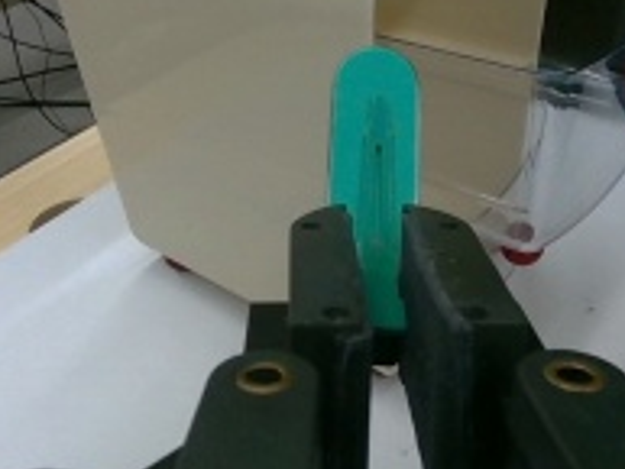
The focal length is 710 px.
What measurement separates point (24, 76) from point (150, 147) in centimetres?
197.5

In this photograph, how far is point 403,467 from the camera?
0.919 ft

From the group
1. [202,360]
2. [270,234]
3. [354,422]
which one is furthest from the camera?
[202,360]

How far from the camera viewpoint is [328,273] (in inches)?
3.69

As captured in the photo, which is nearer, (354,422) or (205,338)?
(354,422)

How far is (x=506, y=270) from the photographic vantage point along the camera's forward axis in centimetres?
34.5

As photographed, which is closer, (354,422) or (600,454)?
(600,454)

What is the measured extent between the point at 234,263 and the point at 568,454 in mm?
258

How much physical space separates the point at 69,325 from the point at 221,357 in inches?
3.33

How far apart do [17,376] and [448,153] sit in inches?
9.33

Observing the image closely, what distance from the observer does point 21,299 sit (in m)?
0.372

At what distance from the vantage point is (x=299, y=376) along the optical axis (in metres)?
0.074

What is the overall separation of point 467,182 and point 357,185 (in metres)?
0.074

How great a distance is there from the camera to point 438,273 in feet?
0.300

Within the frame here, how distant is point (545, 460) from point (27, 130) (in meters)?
1.974

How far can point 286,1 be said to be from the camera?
0.673 ft

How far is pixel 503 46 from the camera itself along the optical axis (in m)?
0.306

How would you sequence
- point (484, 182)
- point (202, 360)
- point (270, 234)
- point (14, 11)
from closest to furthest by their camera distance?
point (484, 182), point (270, 234), point (202, 360), point (14, 11)

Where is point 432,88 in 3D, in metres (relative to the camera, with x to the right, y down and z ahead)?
(0.033, -0.040, 0.194)

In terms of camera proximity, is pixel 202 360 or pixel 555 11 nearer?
pixel 555 11

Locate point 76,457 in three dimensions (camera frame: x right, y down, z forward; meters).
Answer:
(-0.099, 0.093, 0.296)

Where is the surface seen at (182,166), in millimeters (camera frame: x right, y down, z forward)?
(-54, -29, 294)

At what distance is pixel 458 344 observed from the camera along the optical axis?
0.261 feet
